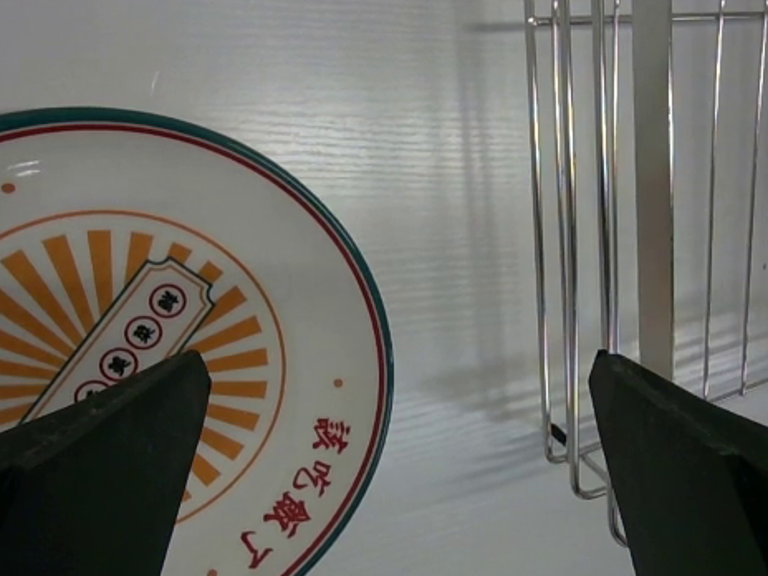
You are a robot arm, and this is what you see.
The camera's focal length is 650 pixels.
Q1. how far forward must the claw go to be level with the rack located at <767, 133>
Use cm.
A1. 20.6 cm

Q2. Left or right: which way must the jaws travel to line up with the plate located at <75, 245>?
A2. Left

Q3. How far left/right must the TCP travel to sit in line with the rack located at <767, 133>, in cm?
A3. Right: 19.5 cm

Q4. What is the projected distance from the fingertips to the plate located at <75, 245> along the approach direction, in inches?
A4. 2.6 in

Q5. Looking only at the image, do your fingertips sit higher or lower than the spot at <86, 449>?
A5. Higher

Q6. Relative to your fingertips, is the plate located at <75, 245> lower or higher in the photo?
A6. Higher

